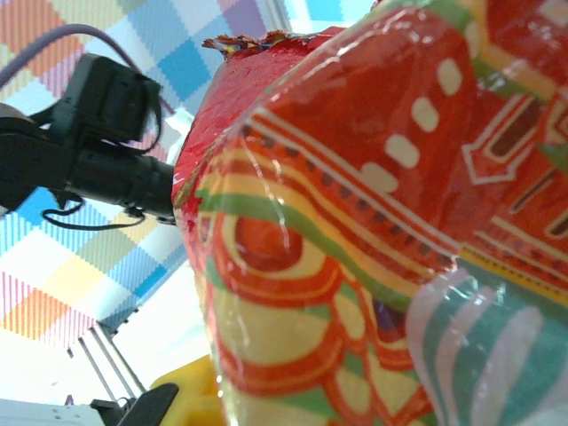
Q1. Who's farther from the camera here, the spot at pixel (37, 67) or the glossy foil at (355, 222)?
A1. The spot at pixel (37, 67)

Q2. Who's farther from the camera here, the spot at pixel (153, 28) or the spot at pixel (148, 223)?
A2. The spot at pixel (148, 223)

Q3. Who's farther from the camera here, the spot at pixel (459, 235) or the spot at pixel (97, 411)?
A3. The spot at pixel (97, 411)

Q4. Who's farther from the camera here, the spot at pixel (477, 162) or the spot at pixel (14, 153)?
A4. The spot at pixel (14, 153)

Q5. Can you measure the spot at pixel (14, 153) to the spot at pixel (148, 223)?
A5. Around 51.2 centimeters

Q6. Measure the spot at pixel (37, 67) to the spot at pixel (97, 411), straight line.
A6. Around 49.9 centimeters

